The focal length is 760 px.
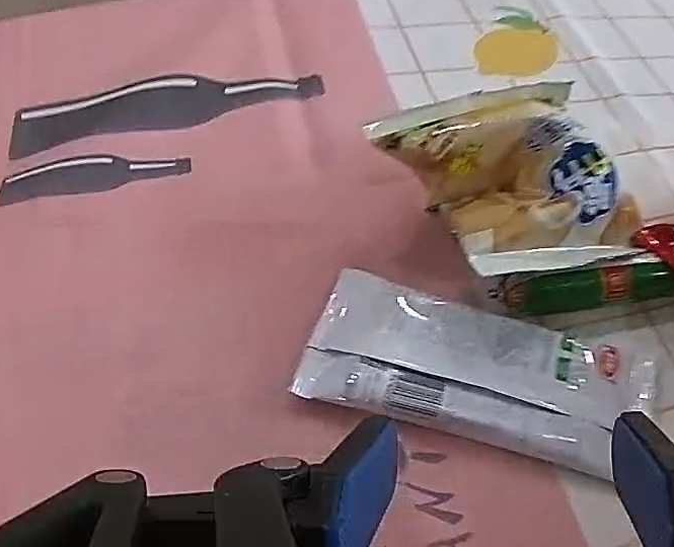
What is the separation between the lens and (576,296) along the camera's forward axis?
0.974 feet

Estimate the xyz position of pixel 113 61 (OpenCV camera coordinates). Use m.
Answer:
(-0.137, -0.123, 0.423)

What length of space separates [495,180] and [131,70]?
23.3 centimetres

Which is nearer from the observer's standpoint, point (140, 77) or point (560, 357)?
point (560, 357)

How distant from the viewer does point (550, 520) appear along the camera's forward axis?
250 mm

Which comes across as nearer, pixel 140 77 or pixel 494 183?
pixel 494 183

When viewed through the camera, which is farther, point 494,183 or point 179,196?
point 179,196

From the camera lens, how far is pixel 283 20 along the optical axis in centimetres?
44.8

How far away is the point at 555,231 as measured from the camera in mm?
282

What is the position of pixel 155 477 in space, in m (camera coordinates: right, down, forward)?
(-0.068, 0.073, 0.262)

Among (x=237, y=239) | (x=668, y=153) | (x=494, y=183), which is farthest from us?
(x=668, y=153)

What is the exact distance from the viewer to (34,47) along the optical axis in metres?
0.435

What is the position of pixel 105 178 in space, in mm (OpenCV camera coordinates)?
(-115, -45, 357)

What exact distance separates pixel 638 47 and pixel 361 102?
19.7 cm

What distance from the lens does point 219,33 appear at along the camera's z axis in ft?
1.438

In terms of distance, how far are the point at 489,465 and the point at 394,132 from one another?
13.9 cm

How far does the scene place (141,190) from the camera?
0.353m

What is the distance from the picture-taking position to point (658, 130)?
388mm

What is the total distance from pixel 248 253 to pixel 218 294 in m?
0.025

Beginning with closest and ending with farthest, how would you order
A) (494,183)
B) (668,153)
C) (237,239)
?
(494,183) → (237,239) → (668,153)

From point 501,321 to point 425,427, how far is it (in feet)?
0.181

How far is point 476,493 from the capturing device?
258 millimetres
